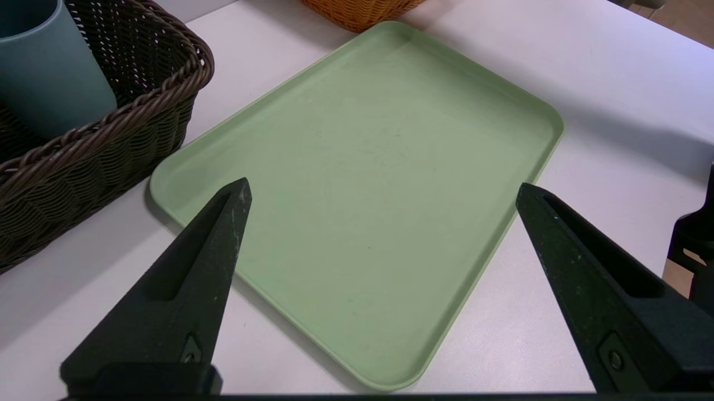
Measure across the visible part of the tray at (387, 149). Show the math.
Real size ≈ 27.2 cm
Edges: (235, 114), (487, 262)
Size in the image = √((487 - 235)² + (262 - 114)²) = 292 px
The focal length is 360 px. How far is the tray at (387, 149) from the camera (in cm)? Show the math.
Distance = focal length × real size / size in the image = 360 × 27.2 / 292 = 33.5 cm
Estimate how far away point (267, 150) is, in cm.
34.4
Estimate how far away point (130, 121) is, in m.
0.221
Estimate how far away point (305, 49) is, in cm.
44.0
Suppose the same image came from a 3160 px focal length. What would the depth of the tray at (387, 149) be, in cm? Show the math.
Distance = focal length × real size / size in the image = 3160 × 27.2 / 292 = 294.4 cm
